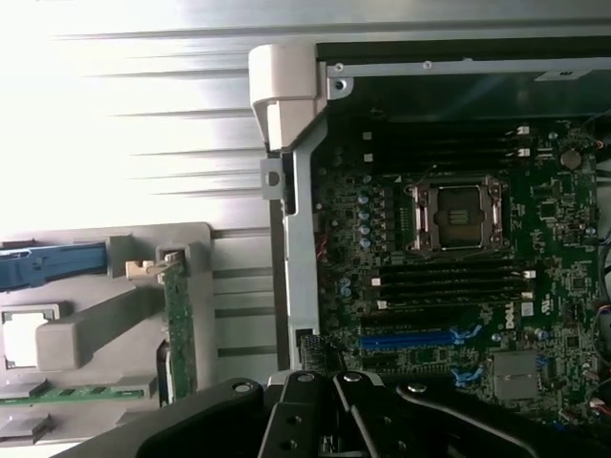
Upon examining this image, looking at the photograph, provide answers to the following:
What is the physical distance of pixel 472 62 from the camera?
8.29 inches

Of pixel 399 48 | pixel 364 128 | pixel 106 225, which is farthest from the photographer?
pixel 106 225

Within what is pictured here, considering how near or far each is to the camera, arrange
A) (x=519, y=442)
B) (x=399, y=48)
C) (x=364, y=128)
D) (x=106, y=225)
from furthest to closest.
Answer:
(x=106, y=225)
(x=364, y=128)
(x=399, y=48)
(x=519, y=442)

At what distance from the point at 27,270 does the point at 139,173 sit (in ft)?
0.536

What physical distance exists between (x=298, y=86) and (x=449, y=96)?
144mm

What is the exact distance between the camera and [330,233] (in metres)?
0.359

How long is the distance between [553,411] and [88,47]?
0.589 metres

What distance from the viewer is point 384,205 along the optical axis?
0.358 m

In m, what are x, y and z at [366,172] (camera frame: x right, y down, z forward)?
(0.058, -0.058, 0.358)

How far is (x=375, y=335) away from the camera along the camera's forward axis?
362 mm

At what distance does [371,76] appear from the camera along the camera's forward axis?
0.211 meters

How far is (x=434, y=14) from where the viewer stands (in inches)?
14.57

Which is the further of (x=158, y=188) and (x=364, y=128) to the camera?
(x=158, y=188)

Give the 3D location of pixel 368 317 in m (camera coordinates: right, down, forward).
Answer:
(0.061, 0.081, 0.361)

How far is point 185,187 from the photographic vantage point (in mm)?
374

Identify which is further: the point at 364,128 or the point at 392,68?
the point at 364,128

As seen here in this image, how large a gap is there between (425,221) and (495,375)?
0.546 ft

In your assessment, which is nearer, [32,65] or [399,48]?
[399,48]

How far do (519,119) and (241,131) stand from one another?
0.888 feet

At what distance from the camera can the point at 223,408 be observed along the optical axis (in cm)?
9.1

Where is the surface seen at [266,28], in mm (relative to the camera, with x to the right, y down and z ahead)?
(-37, -203, 369)

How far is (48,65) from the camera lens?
0.368 meters

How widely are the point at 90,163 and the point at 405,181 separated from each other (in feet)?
1.021
